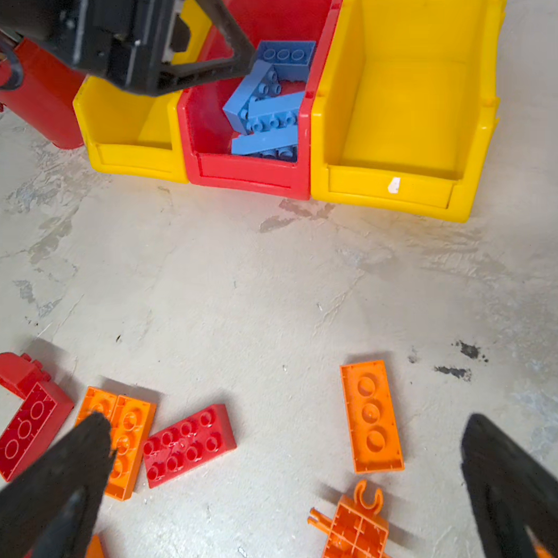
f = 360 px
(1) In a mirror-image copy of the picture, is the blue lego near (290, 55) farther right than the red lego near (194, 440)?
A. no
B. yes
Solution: A. no
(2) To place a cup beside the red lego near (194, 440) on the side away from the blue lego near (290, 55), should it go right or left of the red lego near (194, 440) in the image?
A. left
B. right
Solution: A. left
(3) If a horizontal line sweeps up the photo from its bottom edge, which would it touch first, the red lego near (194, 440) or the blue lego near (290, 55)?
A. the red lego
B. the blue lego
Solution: A. the red lego
